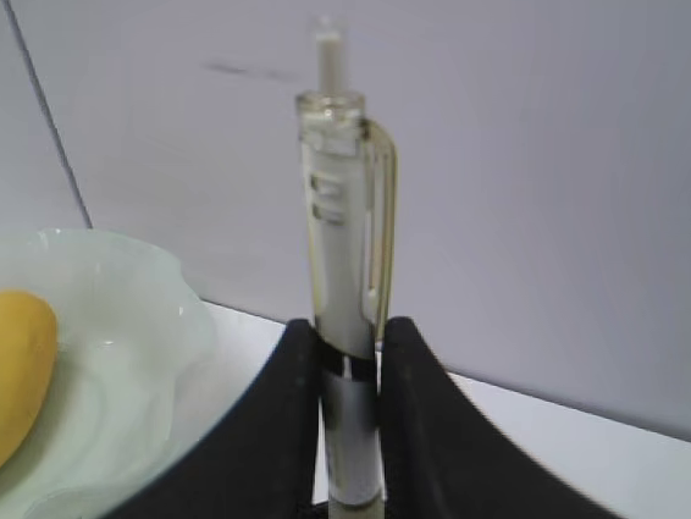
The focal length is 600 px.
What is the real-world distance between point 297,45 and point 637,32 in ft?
0.438

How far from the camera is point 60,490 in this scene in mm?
292

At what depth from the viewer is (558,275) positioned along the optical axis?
27.6cm

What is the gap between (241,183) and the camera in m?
0.320

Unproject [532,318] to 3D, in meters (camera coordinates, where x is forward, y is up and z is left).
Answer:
(0.299, -0.029, -0.094)

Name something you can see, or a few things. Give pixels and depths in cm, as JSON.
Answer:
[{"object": "upright pen", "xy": [346, 340], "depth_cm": 10.7}, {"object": "mango", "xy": [1, 376], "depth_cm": 29.8}]

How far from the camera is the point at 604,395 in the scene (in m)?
0.312

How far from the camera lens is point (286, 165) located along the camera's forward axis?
0.299 metres

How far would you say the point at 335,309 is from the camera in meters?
0.104

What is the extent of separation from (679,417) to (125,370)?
0.297m

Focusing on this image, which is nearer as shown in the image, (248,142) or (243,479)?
(243,479)

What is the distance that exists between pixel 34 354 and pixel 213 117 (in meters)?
0.154

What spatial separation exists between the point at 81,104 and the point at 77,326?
13.3 centimetres

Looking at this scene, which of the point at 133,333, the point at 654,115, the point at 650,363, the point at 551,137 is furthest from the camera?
the point at 133,333

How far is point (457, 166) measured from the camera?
0.859 feet

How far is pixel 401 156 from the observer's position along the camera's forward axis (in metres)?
0.270

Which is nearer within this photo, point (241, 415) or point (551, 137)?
point (241, 415)

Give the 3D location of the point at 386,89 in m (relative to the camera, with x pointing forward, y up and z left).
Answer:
(0.253, 0.072, -0.017)
